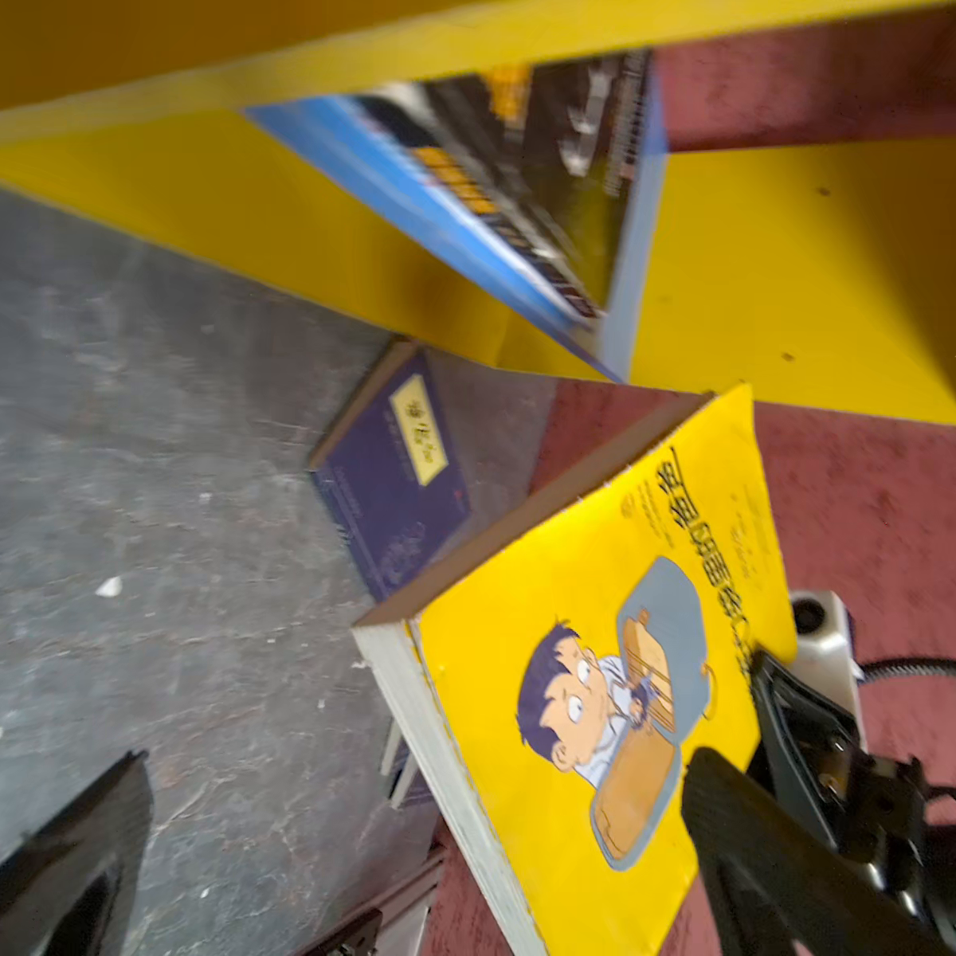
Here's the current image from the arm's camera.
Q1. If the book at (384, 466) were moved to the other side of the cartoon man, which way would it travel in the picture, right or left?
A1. right

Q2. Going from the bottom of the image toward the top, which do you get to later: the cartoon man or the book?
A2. the book

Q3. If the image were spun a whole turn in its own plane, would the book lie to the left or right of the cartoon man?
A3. left

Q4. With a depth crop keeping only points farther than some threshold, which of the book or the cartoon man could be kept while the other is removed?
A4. the book

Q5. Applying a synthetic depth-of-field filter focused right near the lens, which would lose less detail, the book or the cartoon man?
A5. the cartoon man

